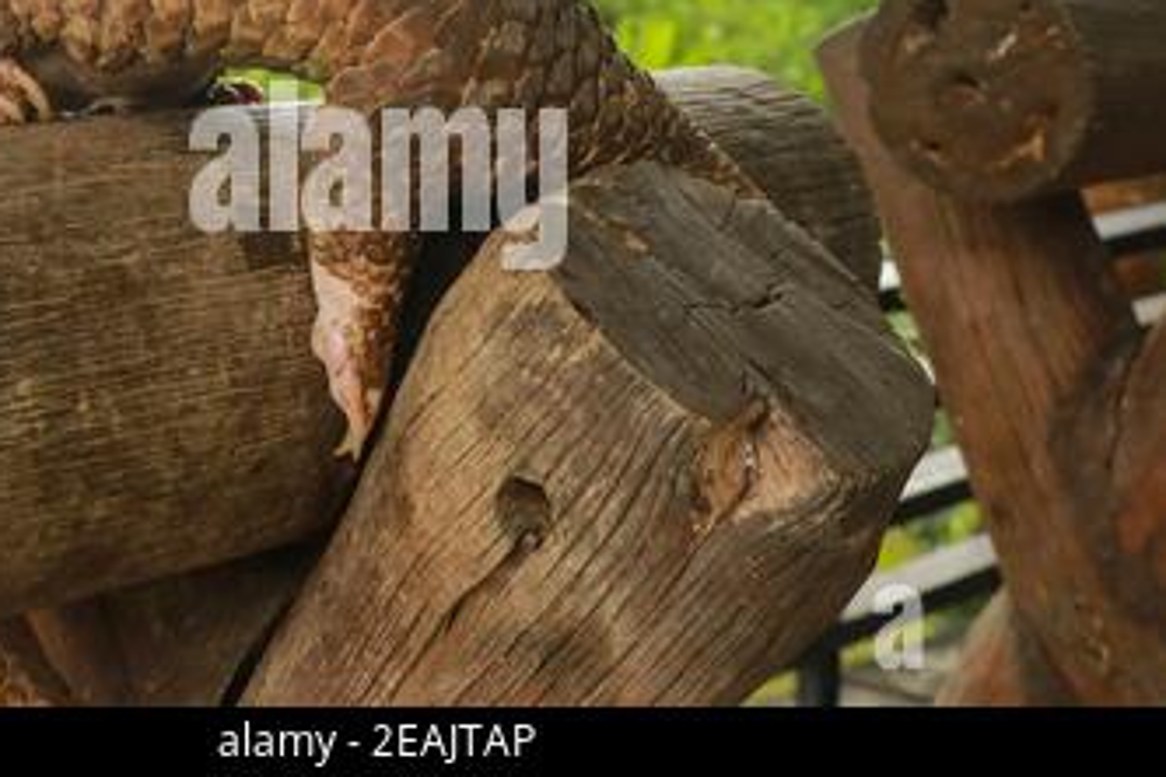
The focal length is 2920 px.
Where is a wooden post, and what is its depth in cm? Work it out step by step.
Position in the image: (618, 467)
Edges: (246, 698), (870, 292)
Apparent span = √((870 − 246)² + (698 − 292)²) = 744 px
Actual span ≈ 33.0 cm
Distance = focal length × actual span ÷ apparent span = 2920 × 33.0 ÷ 744 = 129.5 cm
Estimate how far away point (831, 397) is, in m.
1.33
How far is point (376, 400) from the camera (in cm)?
135.6
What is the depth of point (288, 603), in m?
1.42
